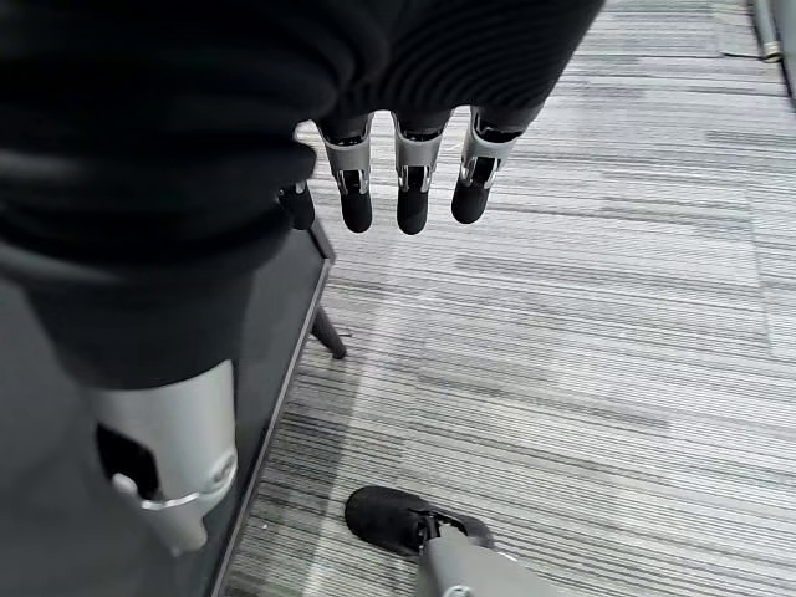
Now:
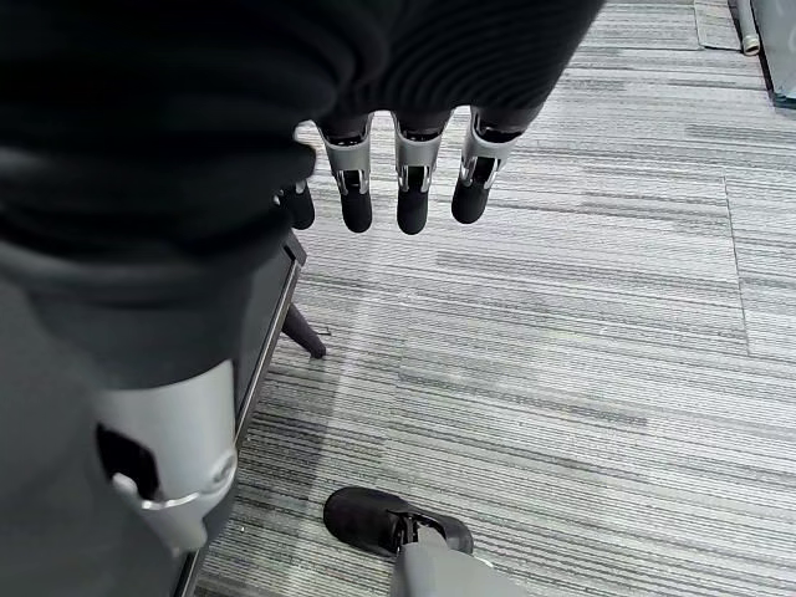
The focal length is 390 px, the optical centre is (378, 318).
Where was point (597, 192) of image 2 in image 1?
[617, 197]
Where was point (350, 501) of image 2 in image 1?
[371, 500]
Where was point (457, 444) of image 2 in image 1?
[477, 445]
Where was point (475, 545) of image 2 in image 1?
[496, 545]
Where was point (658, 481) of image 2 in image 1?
[680, 484]
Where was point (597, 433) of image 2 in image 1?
[618, 435]
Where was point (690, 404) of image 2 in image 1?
[712, 407]
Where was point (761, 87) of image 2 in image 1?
[781, 94]
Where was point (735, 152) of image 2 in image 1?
[755, 157]
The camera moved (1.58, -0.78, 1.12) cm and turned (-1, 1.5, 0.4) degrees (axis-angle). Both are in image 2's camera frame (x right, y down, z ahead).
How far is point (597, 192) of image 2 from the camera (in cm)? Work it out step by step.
Same point in image 1: (617, 197)
Lens distortion: small
Corrected for the turn = (617, 197) rotated by (1, -1.5, -0.4) degrees = (604, 190)
Parallax in x = 604 - 597 = 7 px, too small to triangulate
Estimated depth: about 66.0 cm
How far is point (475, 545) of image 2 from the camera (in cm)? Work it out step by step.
Same point in image 1: (496, 545)
Lens distortion: small
Corrected for the turn = (496, 545) rotated by (1, -1.5, -0.4) degrees = (485, 534)
Parallax in y = 534 - 545 = -11 px
Pixels from centre = 534 - 318 = 216 px
Depth = (focal length * move down - pixels from centre * move ahead) / parallax = (390 * (-0.78) - 216 * 1.12) / (-11) = (-304.2 - 241.92) / (-11) = -546.12 / (-11) = 49.6 cm
